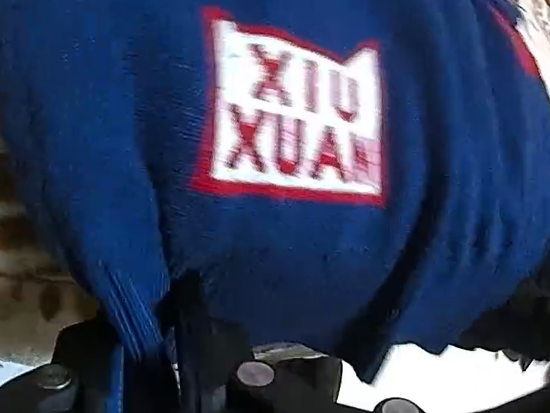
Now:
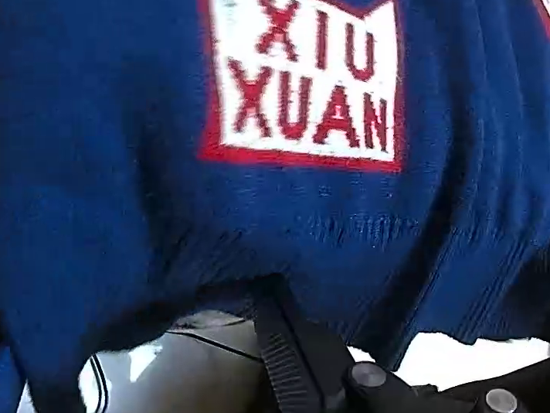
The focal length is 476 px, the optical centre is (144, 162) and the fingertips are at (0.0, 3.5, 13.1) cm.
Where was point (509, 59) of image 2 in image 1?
[486, 97]
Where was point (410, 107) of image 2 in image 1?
[392, 145]
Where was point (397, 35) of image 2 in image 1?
[380, 80]
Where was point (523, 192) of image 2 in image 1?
[500, 221]
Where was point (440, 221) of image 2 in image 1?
[417, 249]
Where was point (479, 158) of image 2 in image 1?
[455, 191]
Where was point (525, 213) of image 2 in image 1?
[502, 240]
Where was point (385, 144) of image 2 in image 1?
[371, 178]
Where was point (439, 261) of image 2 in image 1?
[415, 286]
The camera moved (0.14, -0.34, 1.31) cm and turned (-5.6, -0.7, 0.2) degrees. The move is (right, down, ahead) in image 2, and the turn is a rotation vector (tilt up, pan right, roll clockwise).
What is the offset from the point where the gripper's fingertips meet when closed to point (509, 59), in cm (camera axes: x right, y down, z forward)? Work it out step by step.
Match in image 1: (486, 97)
Lens distortion: too large to triangulate
Estimated depth ≈ 15.6 cm
Right of the camera ≈ 15.7 cm
Down from the camera ≈ -4.4 cm
Offset = (right, down, depth) - fingertips = (15.7, -4.4, 15.6) - (0.0, 3.5, 13.1) = (15.7, -7.9, 2.5) cm
Between the fingers? no
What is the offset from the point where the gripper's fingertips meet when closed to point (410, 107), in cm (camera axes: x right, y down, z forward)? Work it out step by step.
Match in image 1: (392, 145)
Lens distortion: too large to triangulate
Estimated depth ≈ 11.8 cm
Right of the camera ≈ 7.5 cm
Down from the camera ≈ -1.5 cm
Offset = (right, down, depth) - fingertips = (7.5, -1.5, 11.8) - (0.0, 3.5, 13.1) = (7.5, -5.0, -1.3) cm
Between the fingers? no
